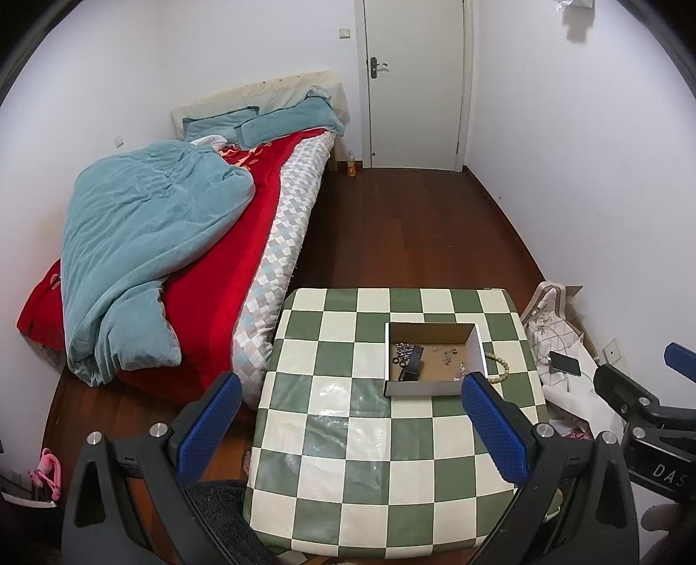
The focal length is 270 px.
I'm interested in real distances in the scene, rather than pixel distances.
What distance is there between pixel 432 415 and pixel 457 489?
152 millimetres

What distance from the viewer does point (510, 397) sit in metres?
0.44

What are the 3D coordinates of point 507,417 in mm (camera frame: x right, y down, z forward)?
(55, 43, 75)

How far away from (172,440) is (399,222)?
5.517 ft

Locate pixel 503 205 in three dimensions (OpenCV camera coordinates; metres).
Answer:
(1.056, -0.618, 1.546)

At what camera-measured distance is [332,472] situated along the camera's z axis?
378mm

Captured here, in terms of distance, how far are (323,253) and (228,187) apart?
72.2cm

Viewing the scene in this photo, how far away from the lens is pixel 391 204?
1776 mm

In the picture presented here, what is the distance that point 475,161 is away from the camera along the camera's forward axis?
1908 mm

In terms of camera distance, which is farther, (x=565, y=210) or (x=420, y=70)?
(x=420, y=70)

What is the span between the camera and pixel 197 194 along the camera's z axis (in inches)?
29.33

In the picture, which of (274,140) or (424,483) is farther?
(274,140)

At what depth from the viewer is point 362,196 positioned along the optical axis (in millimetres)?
1867

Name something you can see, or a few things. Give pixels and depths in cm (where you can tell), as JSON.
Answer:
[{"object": "green-and-white checkered table", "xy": [370, 478], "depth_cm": 36.8}, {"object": "shallow cardboard box", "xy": [430, 388], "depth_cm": 43.2}, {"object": "bed", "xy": [174, 243], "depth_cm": 61.5}, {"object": "beaded bracelet", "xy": [497, 367]}, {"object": "black watch", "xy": [413, 367], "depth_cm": 45.6}]

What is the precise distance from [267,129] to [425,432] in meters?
1.97

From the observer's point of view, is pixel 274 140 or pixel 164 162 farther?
pixel 274 140

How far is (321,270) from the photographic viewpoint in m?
1.36

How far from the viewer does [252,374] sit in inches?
21.23
